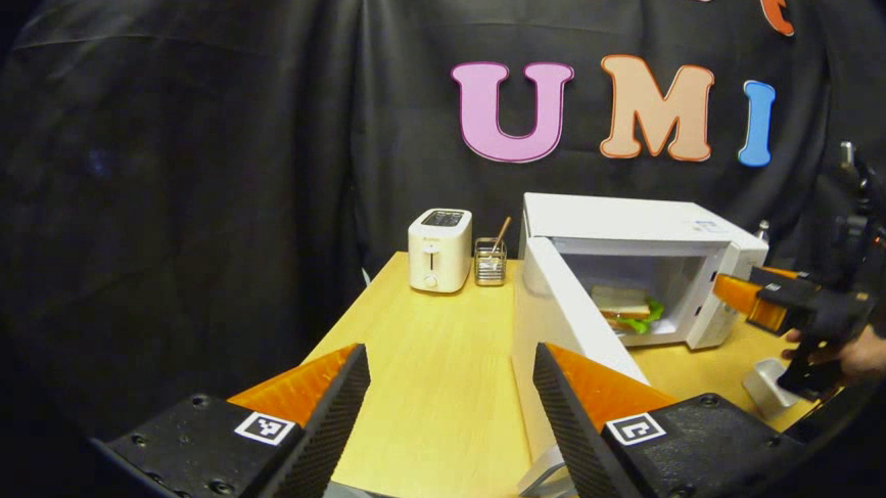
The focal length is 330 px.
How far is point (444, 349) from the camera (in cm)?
50.1
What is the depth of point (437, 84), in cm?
82.4
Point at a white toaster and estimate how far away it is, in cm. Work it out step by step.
Position in the image: (443, 226)
Opposite edges: (408, 251), (471, 251)
Apparent size = 471 − 408 = 63 px
Actual size ≈ 13.4 cm
Distance = focal length × actual size / apparent size = 330 × 13.4 / 63 = 70.2 cm
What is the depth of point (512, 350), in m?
0.449
